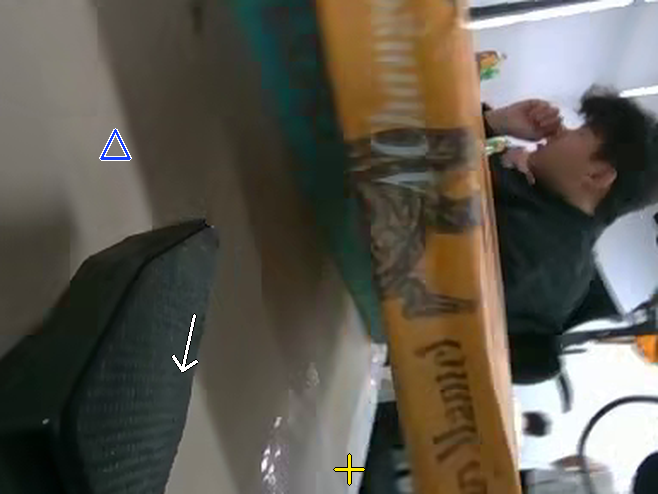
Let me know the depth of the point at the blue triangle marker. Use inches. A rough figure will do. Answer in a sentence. From the viewpoint of this photo, the point at the blue triangle marker is 4 inches away.
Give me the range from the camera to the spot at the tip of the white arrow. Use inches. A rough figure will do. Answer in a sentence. The distance from the camera to the spot at the tip of the white arrow is 4 inches.
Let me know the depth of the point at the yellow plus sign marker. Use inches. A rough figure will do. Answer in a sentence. Looking through the camera, the point at the yellow plus sign marker is about 10 inches away.
